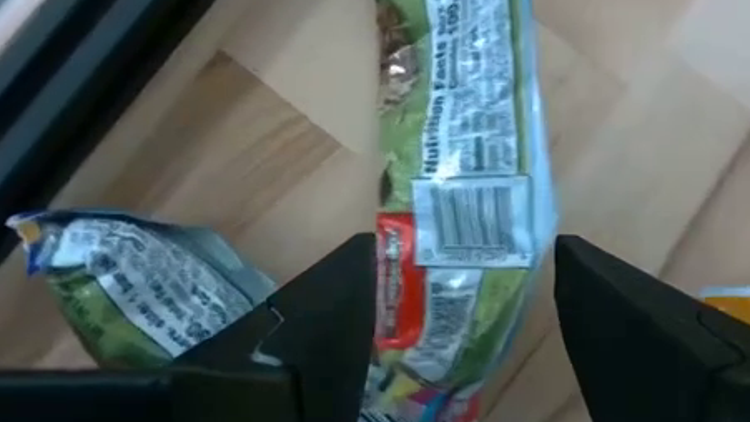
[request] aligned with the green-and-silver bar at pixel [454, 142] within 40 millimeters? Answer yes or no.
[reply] Yes
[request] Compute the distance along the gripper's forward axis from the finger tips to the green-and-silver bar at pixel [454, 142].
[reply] ~0.8 centimeters
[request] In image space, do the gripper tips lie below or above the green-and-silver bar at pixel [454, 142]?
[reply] Below
